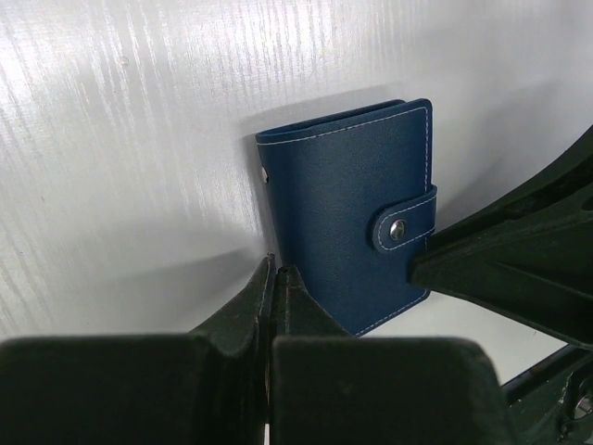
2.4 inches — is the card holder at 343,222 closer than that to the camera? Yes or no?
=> no
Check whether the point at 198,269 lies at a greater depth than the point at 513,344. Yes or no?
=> no
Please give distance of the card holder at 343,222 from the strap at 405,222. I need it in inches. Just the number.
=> 1.3
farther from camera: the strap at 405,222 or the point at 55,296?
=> strap at 405,222
